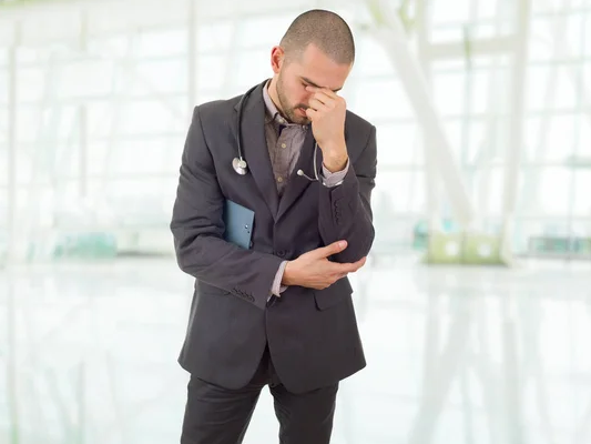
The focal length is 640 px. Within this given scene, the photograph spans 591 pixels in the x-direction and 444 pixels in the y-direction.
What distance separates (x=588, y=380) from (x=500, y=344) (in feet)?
3.18

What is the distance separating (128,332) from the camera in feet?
17.1

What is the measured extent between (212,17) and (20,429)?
45.3 ft

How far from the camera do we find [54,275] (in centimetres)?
1071

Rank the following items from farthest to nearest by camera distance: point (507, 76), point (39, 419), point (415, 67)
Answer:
point (507, 76), point (415, 67), point (39, 419)

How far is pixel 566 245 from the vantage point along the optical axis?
47.8 ft

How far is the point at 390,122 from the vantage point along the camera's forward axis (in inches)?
569

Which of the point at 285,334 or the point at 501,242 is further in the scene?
the point at 501,242

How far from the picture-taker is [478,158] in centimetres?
1381

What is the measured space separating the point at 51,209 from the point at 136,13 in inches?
211

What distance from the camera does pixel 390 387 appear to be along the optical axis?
3.58 m

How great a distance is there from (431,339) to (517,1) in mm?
8719

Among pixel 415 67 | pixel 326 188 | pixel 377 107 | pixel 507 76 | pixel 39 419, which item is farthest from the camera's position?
pixel 377 107

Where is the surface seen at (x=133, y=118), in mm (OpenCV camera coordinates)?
(-4115, -2635, 16286)

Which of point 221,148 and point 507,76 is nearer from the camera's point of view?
point 221,148

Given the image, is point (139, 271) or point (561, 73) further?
point (561, 73)

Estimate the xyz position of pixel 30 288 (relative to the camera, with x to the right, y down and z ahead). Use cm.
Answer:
(-363, 90, 876)

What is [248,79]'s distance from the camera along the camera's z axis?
15.8 meters

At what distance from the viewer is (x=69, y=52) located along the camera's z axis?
15.4m

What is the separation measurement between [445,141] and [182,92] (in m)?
7.55

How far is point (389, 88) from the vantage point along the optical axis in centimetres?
1463

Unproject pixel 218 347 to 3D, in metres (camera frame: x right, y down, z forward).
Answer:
(-0.16, 0.27, 1.35)

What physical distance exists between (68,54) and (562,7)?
11406 mm
